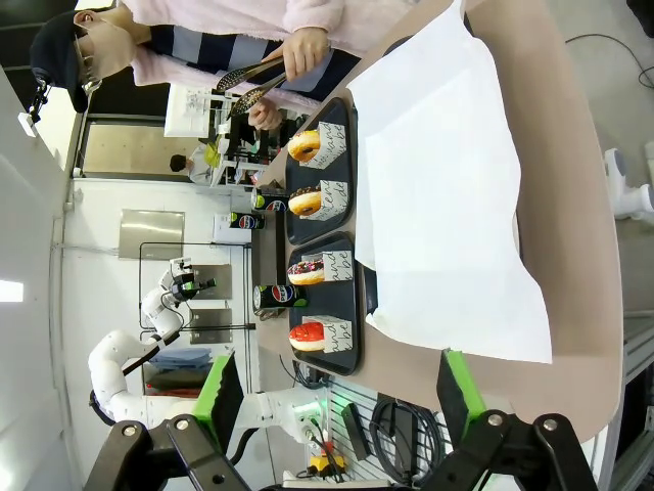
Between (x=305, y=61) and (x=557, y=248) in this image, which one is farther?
(x=305, y=61)

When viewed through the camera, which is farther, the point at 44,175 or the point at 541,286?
the point at 44,175

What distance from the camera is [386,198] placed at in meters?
0.50

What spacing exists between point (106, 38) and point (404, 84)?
599mm

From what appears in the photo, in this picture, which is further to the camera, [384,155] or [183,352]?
[183,352]

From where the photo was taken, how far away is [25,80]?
2.74m

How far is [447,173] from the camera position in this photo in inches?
15.76

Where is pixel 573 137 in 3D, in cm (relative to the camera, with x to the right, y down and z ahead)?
(22.2, -10.5, 26.4)

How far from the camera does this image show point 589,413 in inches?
9.45

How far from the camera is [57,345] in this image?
305.8 centimetres

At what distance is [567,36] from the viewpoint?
2.876 feet

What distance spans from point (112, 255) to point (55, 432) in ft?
6.48

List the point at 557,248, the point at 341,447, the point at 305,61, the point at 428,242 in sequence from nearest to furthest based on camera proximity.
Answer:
the point at 557,248, the point at 428,242, the point at 305,61, the point at 341,447

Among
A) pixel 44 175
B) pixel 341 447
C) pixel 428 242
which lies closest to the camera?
pixel 428 242

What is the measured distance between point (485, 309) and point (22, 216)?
141.93 inches

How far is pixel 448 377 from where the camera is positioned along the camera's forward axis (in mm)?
116

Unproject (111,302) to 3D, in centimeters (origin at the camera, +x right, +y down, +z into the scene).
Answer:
(-218.0, 46.9, 344.7)

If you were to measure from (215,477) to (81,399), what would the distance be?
166.83 inches

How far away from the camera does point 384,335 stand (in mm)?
536

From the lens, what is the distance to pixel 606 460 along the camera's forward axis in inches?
9.78

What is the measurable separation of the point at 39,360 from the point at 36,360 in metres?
0.06

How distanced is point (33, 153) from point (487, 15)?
12.167ft

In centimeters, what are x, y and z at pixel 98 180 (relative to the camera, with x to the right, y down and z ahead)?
(-246.3, -84.6, 356.1)
